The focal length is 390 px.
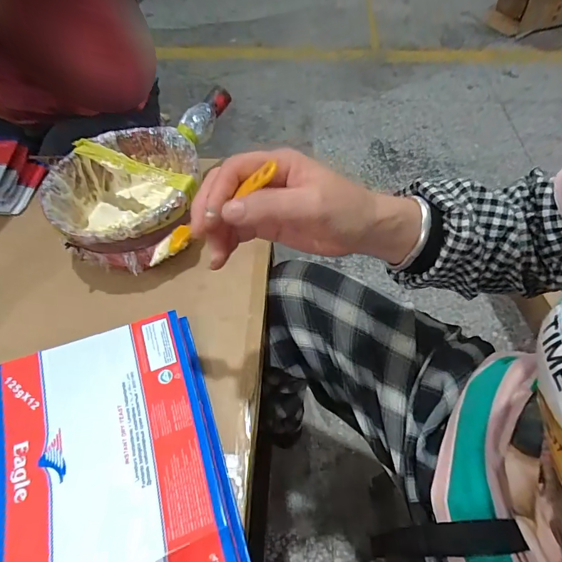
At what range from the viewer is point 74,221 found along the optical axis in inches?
20.22

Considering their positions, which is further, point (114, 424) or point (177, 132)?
point (177, 132)

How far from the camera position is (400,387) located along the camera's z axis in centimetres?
44.9

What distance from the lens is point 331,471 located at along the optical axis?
3.354 feet

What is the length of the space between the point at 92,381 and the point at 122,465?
9.9 centimetres

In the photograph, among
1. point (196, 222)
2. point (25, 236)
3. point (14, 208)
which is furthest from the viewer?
point (14, 208)

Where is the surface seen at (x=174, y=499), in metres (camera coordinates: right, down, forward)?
(-0.095, 0.196, 0.346)

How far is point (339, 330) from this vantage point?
47.8 centimetres

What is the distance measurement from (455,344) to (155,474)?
35.6cm

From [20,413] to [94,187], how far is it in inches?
12.15

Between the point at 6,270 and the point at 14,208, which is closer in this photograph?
the point at 6,270

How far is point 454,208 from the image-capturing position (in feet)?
0.94

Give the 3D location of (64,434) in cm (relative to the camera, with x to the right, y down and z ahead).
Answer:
(-22.0, 15.6, 39.1)

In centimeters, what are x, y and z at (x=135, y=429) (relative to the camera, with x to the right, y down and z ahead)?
(-14.7, 15.0, 38.8)

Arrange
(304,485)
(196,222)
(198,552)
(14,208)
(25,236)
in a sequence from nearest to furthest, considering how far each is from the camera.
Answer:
(196,222) < (198,552) < (25,236) < (14,208) < (304,485)

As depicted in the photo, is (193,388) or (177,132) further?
(177,132)

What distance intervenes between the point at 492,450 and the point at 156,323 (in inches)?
14.03

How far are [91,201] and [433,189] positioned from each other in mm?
464

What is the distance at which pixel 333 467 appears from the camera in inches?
40.48

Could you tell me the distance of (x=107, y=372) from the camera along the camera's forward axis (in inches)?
16.66

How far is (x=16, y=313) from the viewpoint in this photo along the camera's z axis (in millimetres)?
518

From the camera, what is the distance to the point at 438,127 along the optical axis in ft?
6.52

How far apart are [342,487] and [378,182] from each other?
1.27 metres
